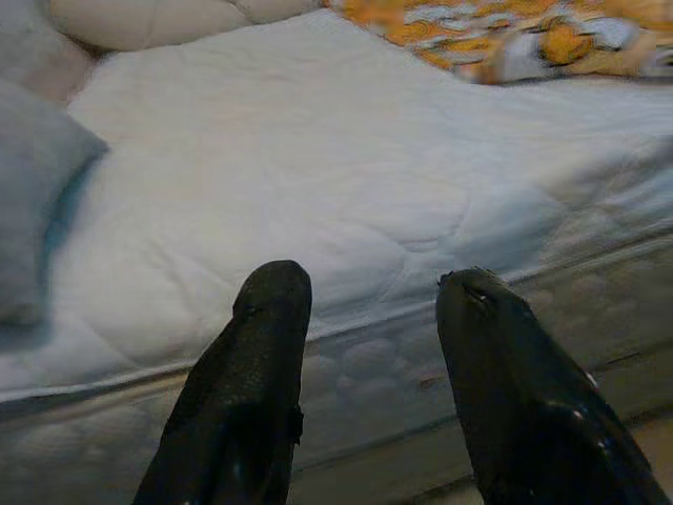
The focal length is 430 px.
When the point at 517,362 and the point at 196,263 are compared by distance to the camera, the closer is the point at 517,362.
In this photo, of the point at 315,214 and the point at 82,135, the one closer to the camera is the point at 315,214.
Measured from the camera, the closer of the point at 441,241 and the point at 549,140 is the point at 441,241.
